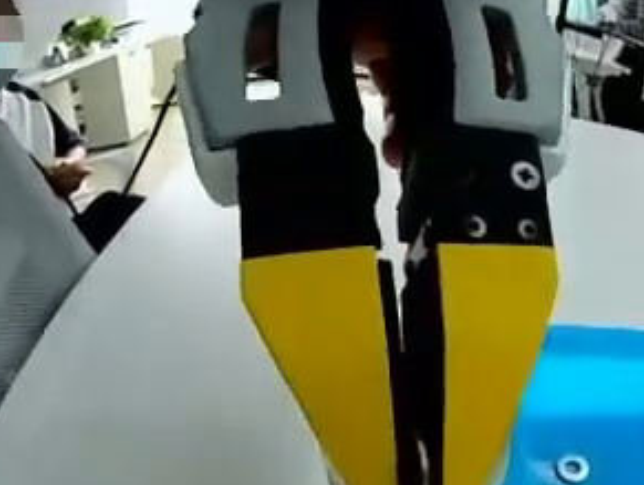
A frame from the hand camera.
> Is it the point at column 625, row 410 or the point at column 476, row 364 that's closer to the camera?
the point at column 476, row 364
> farther from camera: the point at column 98, row 472 or the point at column 614, row 311?
the point at column 614, row 311
> Of the point at column 625, row 264 and the point at column 479, row 368, which has the smaller depth?
the point at column 479, row 368
> The point at column 282, row 399: less than 6 inches from camera?
no
